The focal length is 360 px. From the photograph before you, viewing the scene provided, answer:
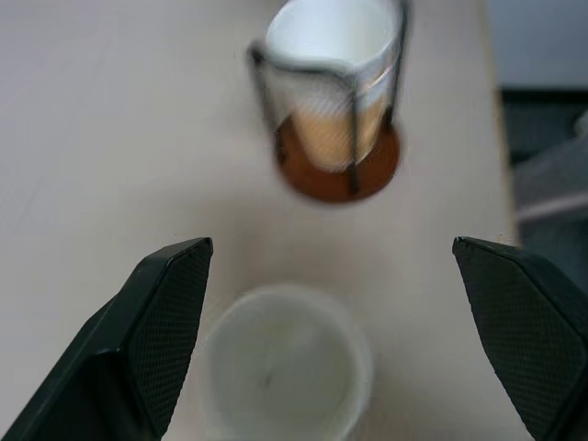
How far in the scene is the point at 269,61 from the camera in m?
0.192

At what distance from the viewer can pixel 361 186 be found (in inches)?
10.62

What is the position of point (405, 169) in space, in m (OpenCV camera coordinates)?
(0.086, -0.041, 0.280)

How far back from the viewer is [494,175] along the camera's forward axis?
0.270 meters

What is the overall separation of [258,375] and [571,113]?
1.079 metres

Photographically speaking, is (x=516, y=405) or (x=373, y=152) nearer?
(x=516, y=405)

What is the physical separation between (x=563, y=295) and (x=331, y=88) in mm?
156

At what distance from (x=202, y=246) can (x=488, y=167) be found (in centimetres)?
25.2

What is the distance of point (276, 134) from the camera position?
0.987 ft

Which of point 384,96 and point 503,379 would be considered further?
point 384,96

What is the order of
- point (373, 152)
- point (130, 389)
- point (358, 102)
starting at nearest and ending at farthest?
point (130, 389) < point (358, 102) < point (373, 152)

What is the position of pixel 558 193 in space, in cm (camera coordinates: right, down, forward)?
(31.9, -3.5, 43.2)

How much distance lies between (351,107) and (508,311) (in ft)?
0.500

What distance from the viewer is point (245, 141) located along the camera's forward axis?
12.07 inches

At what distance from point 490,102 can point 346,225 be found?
0.530 ft

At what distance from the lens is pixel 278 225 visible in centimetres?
27.4

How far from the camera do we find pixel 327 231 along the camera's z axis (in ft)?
0.879

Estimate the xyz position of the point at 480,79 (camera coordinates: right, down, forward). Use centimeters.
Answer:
(15.9, -12.2, 30.5)

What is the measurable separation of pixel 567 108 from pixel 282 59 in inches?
41.26

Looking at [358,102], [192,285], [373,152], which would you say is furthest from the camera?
[373,152]

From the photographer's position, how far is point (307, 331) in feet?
0.776

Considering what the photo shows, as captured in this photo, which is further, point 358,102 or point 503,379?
point 358,102

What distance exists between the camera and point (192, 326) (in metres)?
0.087
